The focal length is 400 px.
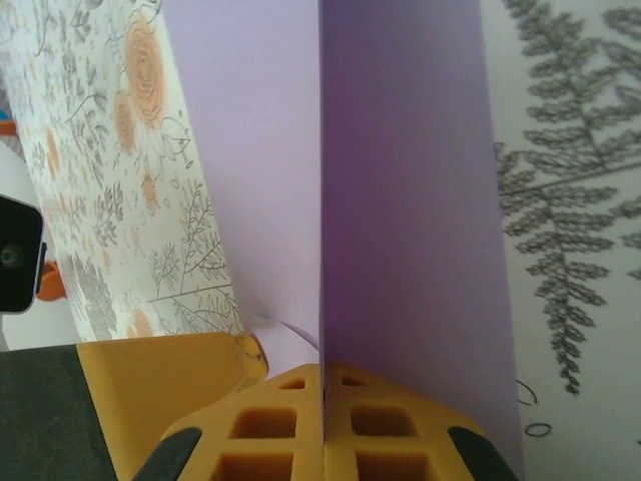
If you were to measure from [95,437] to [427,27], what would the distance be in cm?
10.9

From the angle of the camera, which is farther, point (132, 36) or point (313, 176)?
point (132, 36)

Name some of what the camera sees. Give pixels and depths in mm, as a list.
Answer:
- paper (401, 180): 77 mm

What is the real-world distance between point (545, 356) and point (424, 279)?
24 mm

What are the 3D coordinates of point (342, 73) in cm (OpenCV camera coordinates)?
(0.4, -3.5, 8.2)

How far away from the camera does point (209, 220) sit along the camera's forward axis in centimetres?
14.6

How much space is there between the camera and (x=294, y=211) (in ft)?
0.351

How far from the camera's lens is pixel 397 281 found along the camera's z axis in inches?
3.28

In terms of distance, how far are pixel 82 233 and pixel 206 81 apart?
0.283 meters

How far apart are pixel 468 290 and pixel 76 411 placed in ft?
0.300

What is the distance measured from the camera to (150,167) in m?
0.179

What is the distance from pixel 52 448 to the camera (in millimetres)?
89

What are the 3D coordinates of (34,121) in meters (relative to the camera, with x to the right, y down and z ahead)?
(-0.296, -0.122, 0.404)

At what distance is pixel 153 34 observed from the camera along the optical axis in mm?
146

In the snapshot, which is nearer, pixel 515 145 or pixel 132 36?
pixel 515 145

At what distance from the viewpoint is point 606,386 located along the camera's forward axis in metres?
0.058

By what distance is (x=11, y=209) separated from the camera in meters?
0.147
